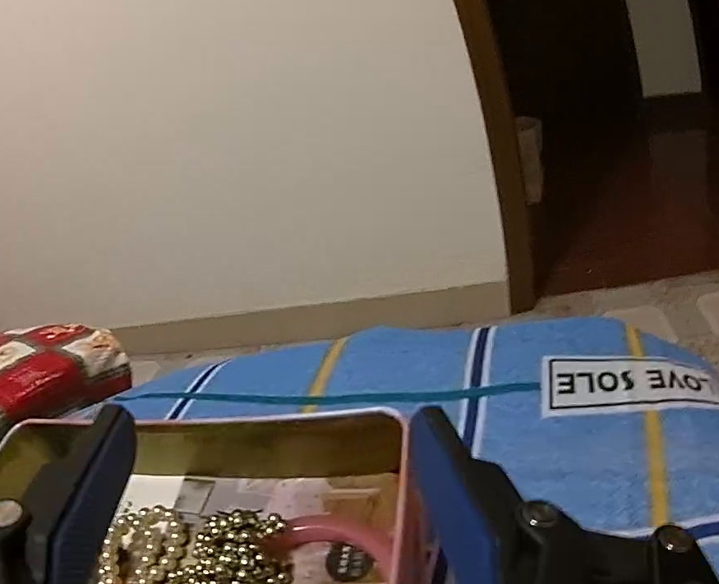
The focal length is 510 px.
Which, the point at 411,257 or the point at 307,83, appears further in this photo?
the point at 411,257

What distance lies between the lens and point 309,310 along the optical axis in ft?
4.454

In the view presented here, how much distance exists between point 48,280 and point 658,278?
1886mm

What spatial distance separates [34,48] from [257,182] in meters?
0.740

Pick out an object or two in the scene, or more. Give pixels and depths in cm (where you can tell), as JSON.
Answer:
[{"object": "blue checked cloth", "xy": [610, 464], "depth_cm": 16.5}, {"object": "pearl strand", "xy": [117, 579]}, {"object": "white label", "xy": [634, 382], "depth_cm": 19.2}, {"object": "tin", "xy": [199, 435], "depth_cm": 18.9}]

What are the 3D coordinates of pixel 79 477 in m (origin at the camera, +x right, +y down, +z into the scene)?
(-0.051, 0.036, 0.079)

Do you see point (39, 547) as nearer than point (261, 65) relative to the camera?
Yes

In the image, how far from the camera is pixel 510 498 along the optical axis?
0.087 m

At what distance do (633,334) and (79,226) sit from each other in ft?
4.796

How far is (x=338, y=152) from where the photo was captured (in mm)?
1127

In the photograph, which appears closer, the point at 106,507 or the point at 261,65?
the point at 106,507

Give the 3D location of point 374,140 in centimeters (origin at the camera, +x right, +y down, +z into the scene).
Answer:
(4.0, -33.9, 110.5)

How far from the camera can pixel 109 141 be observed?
116.0cm

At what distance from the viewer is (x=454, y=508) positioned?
0.092 metres

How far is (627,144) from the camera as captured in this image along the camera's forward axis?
2219mm

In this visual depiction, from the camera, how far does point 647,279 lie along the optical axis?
126.3 centimetres

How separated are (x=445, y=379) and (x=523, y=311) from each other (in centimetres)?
114.5

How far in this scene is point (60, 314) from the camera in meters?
1.509
